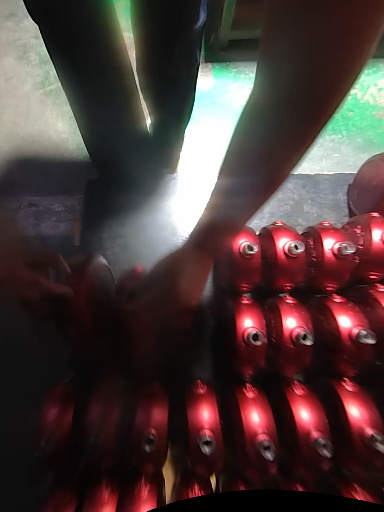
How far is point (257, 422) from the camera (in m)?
0.39
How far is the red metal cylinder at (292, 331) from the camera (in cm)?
44.2
